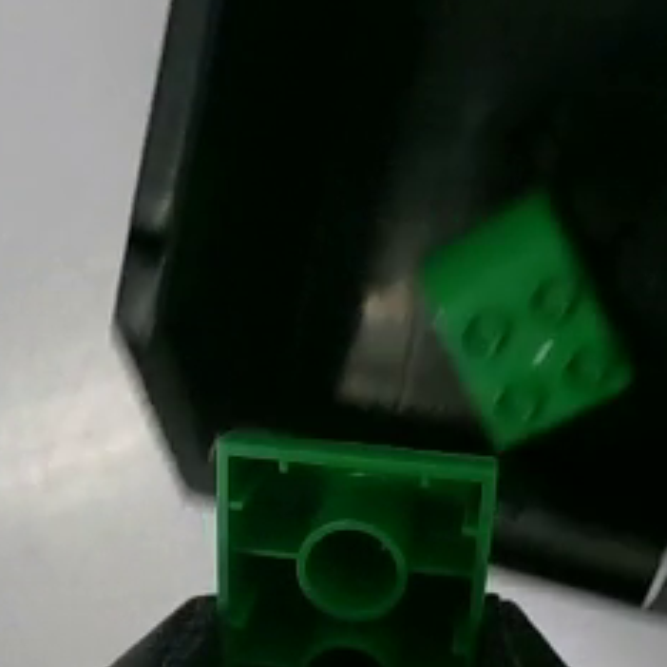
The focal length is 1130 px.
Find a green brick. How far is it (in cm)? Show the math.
Position in the image: (352, 622)
Endpoints: (219, 606), (477, 633)
Apparent span = √((477 - 219)² + (633 - 606)²) = 259 px
Real span ≈ 3.2 cm
Distance from the camera = focal length × real span / apparent span = 1130 × 3.2 / 259 = 14.0 cm
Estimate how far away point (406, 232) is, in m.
0.254
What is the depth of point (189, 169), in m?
0.188
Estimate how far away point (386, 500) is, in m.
0.139
